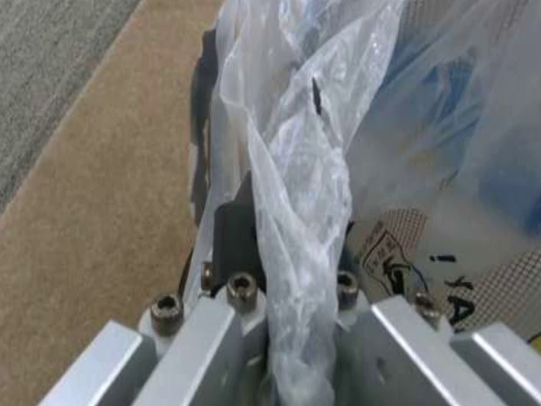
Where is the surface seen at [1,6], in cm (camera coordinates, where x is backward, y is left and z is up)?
(-52.4, 40.9, 22.5)

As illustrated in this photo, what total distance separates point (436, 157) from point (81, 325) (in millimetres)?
330

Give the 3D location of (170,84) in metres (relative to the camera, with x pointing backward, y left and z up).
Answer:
(-0.506, 0.138, 0.124)

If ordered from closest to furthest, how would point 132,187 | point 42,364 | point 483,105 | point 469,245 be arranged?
point 483,105, point 469,245, point 42,364, point 132,187

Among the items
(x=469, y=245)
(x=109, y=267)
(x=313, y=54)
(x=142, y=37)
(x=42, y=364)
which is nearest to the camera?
(x=313, y=54)

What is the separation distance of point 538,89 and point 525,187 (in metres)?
0.042

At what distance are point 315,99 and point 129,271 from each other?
0.326 metres

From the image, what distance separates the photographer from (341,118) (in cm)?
11.5

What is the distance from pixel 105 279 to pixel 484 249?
33.5 centimetres

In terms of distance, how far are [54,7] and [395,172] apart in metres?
0.557

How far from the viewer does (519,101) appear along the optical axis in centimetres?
18.8

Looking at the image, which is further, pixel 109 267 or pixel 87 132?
pixel 87 132

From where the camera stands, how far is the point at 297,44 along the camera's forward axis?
0.383 feet

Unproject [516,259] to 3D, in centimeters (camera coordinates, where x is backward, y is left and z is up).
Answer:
(-22.1, -13.6, -2.4)

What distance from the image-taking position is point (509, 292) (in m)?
0.226

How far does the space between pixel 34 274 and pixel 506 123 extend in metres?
0.408

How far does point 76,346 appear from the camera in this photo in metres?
0.343

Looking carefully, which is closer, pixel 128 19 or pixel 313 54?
pixel 313 54

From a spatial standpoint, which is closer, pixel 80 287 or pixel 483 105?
pixel 483 105

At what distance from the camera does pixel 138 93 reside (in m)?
0.490

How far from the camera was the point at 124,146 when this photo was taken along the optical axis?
1.478 ft

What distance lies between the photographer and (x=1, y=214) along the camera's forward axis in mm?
389

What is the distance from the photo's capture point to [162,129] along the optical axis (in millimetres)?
472
